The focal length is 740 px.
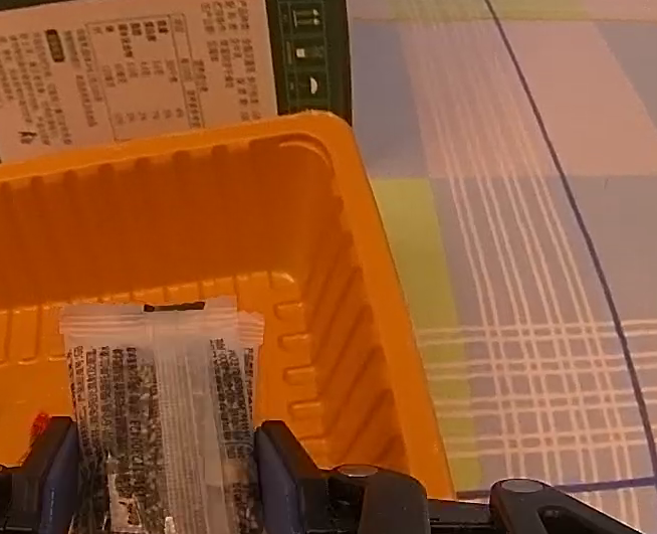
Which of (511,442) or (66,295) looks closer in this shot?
(511,442)

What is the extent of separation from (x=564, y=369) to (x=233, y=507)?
213 mm

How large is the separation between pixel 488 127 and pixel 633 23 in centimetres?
18.7

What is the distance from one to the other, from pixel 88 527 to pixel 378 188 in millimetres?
284

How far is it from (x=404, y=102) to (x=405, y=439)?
264 mm

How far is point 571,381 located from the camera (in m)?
0.304

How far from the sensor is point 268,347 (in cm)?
31.1

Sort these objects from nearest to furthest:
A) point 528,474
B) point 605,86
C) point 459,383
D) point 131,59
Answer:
point 528,474
point 459,383
point 131,59
point 605,86

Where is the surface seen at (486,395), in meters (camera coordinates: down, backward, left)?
(0.052, -0.301, -0.066)

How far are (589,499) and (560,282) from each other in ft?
0.352

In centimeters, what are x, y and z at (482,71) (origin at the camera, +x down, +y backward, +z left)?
(-12.0, -45.8, -10.0)

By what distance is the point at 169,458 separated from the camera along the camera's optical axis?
13.4cm

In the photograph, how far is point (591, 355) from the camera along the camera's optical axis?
312mm

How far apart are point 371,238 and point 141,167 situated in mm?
100

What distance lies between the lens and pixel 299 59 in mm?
343

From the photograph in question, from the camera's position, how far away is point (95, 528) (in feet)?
0.408

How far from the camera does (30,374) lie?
0.303 m

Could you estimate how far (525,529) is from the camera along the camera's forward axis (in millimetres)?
83

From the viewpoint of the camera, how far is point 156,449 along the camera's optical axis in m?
0.134

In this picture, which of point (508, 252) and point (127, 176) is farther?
point (508, 252)

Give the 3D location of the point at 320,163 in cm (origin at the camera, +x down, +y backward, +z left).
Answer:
(-4.0, -29.5, 0.3)

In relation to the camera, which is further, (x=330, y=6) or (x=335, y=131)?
(x=330, y=6)

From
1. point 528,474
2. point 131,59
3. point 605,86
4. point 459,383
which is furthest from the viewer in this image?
point 605,86
